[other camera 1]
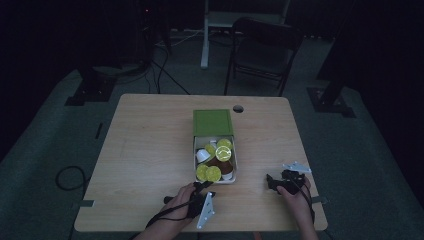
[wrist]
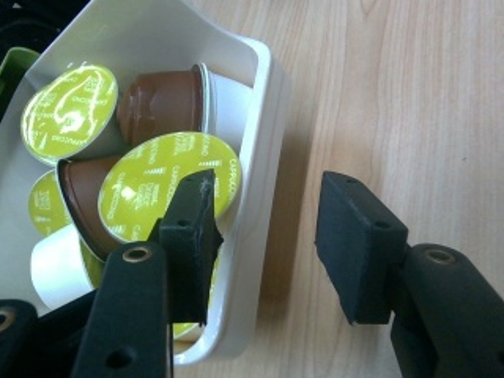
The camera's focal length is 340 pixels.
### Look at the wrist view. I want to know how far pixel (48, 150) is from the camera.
Around 154 millimeters.

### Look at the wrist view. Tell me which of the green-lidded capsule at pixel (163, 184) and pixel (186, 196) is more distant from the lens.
The green-lidded capsule at pixel (163, 184).

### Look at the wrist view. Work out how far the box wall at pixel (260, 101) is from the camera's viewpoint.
Around 135 millimeters.

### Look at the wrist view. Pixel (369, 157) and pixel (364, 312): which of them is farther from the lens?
Pixel (369, 157).

